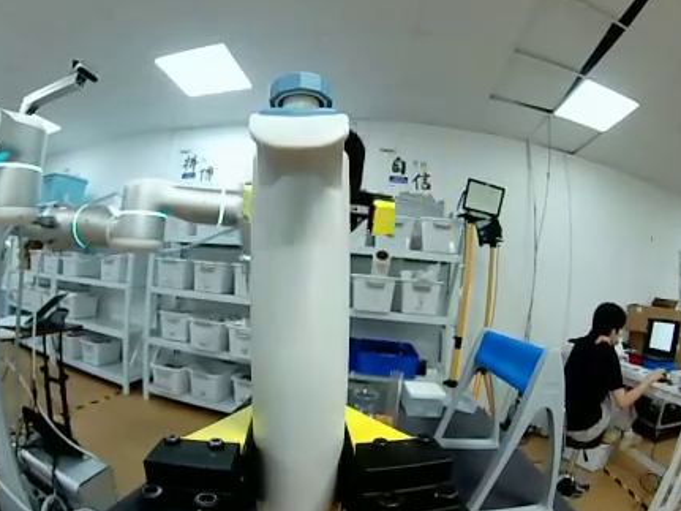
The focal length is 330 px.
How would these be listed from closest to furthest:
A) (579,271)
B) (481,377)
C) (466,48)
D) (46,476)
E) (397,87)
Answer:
1. (46,476)
2. (466,48)
3. (481,377)
4. (397,87)
5. (579,271)

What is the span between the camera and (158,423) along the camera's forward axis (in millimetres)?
1885

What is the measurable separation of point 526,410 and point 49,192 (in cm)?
401.8

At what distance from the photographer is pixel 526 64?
172.5cm

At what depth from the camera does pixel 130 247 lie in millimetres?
693

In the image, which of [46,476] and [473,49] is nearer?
[46,476]

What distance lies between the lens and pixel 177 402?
2326 millimetres

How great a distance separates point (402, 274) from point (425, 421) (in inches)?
57.91

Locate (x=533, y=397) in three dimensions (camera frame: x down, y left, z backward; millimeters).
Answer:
(175, -259, -354)

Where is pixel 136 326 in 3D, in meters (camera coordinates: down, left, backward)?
(0.614, 1.827, -2.551)

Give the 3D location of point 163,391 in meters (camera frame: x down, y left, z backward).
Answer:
(1.073, 1.401, -2.230)

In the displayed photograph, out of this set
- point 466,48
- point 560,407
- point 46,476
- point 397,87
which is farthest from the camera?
point 397,87

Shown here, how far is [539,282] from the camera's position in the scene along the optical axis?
2.621m

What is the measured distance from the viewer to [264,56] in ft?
6.629

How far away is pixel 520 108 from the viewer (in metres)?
2.271

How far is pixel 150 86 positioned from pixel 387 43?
76.45 inches

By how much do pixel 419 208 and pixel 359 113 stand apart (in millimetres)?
994

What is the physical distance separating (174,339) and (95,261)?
1.284m

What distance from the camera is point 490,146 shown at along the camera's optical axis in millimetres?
2801

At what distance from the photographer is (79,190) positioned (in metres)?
2.834

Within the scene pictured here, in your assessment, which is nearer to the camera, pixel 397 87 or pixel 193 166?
pixel 397 87

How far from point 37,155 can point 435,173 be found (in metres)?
2.837
